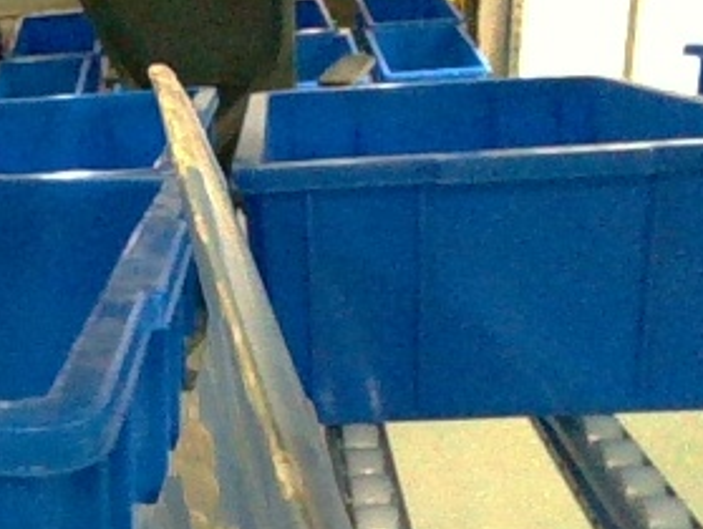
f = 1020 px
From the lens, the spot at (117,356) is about 12 in away.
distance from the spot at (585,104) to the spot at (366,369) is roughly 19 in
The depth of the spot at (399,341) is 25 in.
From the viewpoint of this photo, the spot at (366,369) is 25 in away.
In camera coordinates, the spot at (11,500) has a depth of 10 in.
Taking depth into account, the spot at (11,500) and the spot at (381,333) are 16 in apart.
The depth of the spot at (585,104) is 40 in.
